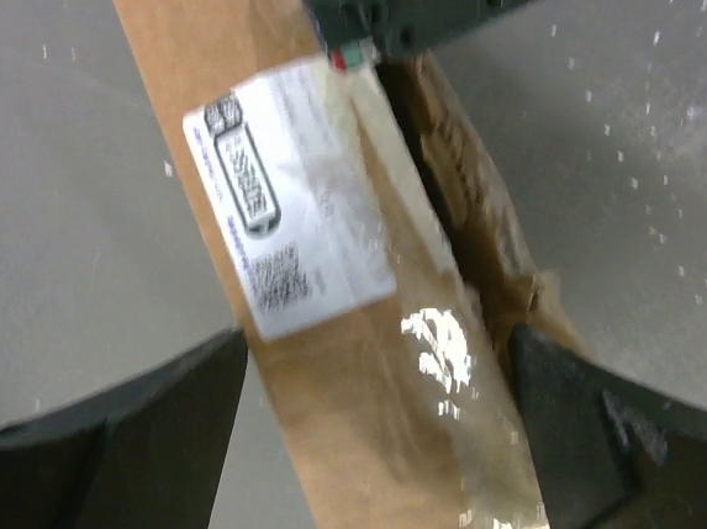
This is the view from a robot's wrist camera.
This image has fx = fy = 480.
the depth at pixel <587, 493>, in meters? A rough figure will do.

around 0.08 meters

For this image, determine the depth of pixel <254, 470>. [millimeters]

around 249 millimeters

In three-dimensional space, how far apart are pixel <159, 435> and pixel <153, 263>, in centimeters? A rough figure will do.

around 19 centimeters

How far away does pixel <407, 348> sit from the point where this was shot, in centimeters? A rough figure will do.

around 12 centimeters

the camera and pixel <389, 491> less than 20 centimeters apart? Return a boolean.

true

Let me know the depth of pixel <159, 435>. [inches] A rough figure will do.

around 3 inches

